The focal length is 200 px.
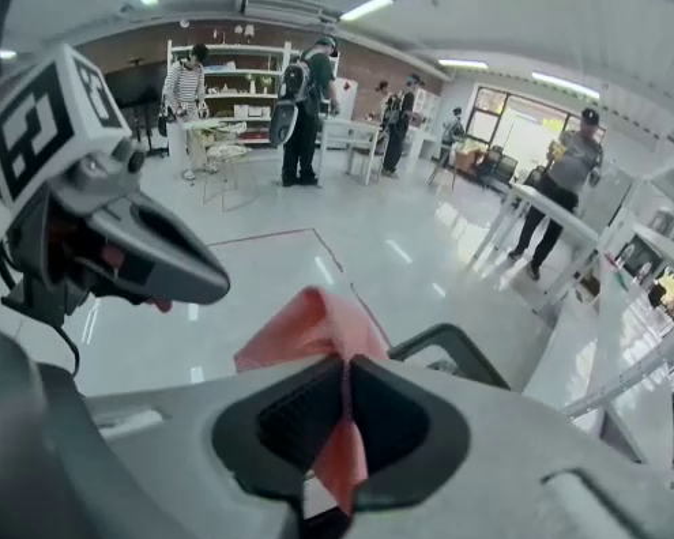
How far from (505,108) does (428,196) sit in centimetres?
404.2

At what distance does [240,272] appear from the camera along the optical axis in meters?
1.247

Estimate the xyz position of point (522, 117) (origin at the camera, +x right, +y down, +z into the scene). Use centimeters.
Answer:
(429.9, -346.7, 292.2)

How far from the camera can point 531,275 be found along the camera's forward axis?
5.385 feet

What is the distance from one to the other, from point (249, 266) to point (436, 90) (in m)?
6.376

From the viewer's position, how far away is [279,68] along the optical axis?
8.677 ft

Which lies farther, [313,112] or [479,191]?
[479,191]

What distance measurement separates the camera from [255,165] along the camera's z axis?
106.06 inches

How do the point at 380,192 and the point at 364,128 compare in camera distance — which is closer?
the point at 364,128

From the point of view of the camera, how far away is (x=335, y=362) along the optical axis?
10.1cm

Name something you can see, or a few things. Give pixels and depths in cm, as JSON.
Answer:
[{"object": "cloth", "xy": [307, 324], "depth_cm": 12.2}]

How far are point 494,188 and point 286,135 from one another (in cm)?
481.4

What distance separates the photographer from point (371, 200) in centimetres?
228.5

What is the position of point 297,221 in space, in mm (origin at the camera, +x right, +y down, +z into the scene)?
(-352, -423, 1760)

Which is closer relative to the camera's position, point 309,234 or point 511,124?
point 309,234

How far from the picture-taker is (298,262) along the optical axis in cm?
139.5

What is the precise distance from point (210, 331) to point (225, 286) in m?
1.019

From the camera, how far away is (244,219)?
1.673 meters
